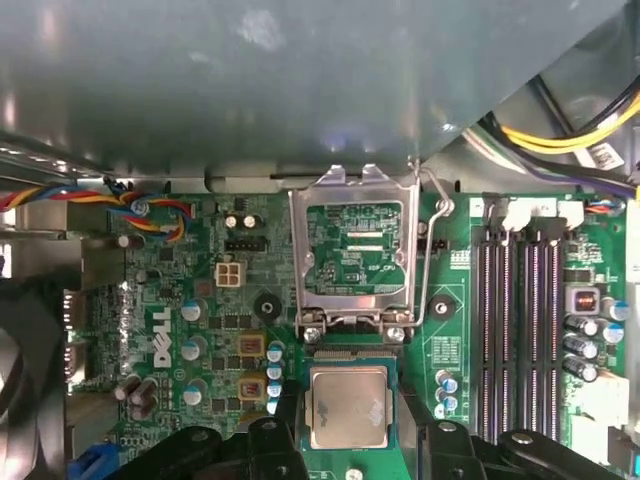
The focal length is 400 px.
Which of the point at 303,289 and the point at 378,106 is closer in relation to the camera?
the point at 378,106

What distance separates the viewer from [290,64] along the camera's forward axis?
0.064 m

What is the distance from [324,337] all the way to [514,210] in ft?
0.300

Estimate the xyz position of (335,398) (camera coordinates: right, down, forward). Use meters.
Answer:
(0.006, 0.060, 0.155)

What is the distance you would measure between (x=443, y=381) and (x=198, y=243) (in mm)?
118

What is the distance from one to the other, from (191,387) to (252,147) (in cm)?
10.4

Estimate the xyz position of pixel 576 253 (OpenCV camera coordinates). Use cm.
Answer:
(11.0, 0.3, 16.8)

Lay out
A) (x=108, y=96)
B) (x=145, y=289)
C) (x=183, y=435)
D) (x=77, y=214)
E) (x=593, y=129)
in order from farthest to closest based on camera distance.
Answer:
(x=145, y=289) → (x=77, y=214) → (x=593, y=129) → (x=183, y=435) → (x=108, y=96)

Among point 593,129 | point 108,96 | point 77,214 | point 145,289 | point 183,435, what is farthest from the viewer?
point 145,289

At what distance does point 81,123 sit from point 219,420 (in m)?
0.130

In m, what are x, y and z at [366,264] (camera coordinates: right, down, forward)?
(0.020, 0.008, 0.169)

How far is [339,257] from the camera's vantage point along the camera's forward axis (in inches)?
6.66

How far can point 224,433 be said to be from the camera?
171 mm

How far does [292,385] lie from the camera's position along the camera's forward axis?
0.149 metres

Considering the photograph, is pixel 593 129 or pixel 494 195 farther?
pixel 494 195

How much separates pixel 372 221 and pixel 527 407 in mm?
101

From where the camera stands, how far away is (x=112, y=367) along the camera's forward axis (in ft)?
0.560

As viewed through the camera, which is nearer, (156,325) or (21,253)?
(21,253)

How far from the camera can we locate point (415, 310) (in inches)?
6.58

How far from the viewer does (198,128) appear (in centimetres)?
10.2

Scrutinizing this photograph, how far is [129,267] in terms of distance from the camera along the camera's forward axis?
0.170 m

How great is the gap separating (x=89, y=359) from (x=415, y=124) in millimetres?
163

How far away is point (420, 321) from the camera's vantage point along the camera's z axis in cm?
16.3
